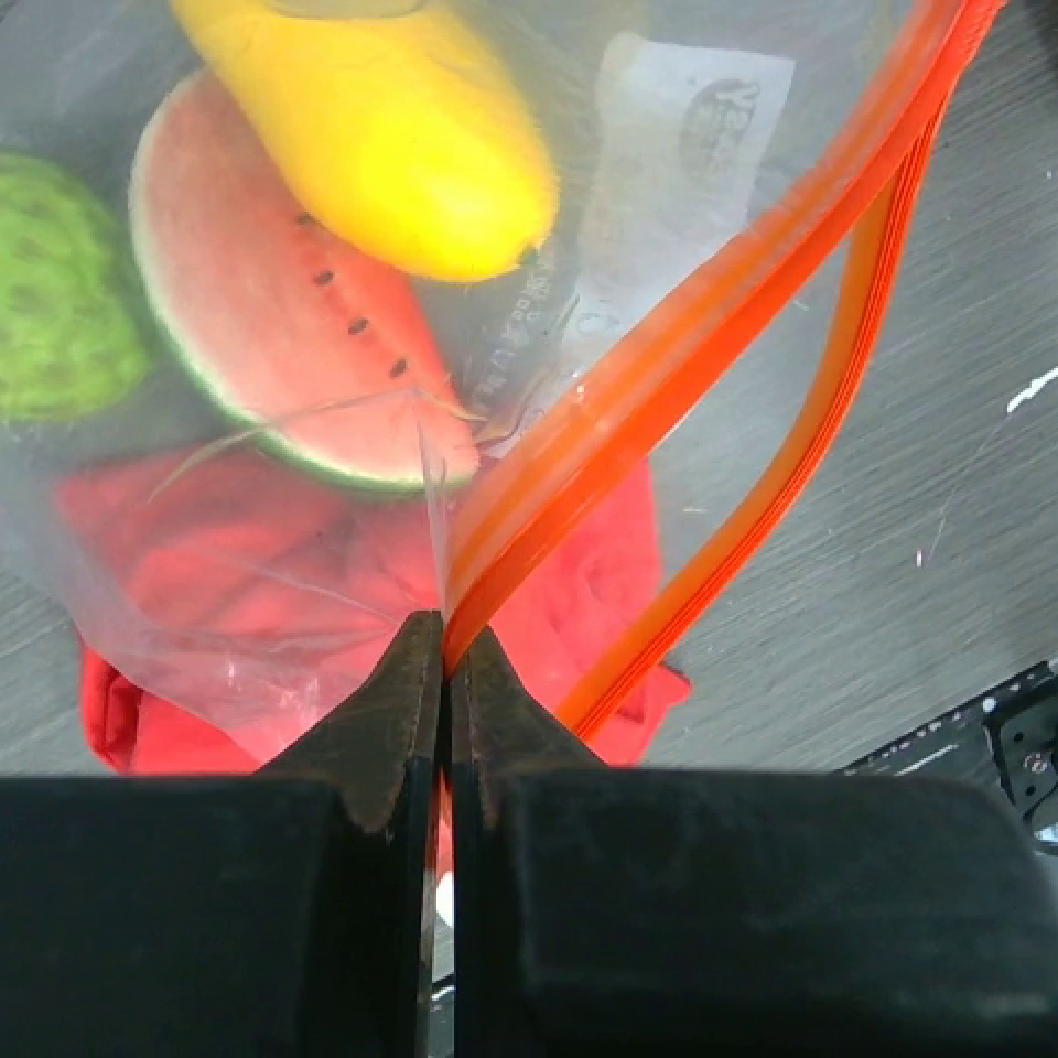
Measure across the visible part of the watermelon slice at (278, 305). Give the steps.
Real size ~ 13.9 cm
Edge pixels: (137, 157), (446, 481)
Apparent size = sqrt((446 - 137)**2 + (481 - 157)**2) = 448 px
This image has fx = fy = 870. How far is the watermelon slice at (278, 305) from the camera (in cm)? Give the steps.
Depth = focal length * real size / apparent size = 870 * 13.9 / 448 = 27.0 cm
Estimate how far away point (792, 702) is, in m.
0.427
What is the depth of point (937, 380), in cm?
38.1
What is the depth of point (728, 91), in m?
0.315
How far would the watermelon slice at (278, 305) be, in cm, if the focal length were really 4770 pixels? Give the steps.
Depth = focal length * real size / apparent size = 4770 * 13.9 / 448 = 148.0 cm
